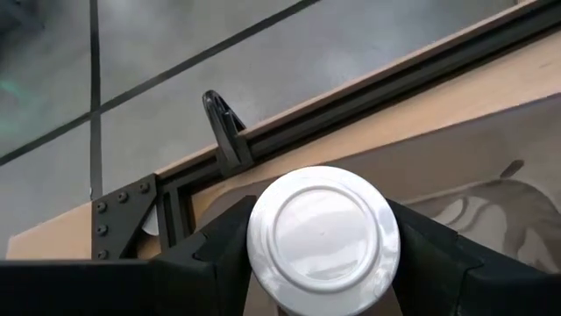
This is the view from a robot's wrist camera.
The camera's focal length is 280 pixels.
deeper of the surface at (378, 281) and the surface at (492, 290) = surface at (378, 281)
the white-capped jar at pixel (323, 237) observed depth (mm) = 82
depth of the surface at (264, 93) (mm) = 1373
